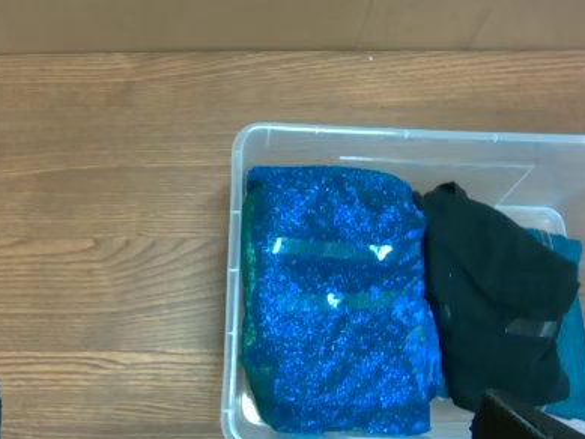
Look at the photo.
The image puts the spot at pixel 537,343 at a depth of 409 millimetres.
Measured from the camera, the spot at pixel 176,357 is 487 millimetres away.
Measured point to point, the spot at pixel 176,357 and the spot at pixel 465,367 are 271 millimetres apart.
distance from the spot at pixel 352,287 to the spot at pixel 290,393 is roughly 98 millimetres
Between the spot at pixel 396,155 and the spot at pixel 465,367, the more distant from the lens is the spot at pixel 396,155.
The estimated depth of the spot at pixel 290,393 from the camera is 390 millimetres.
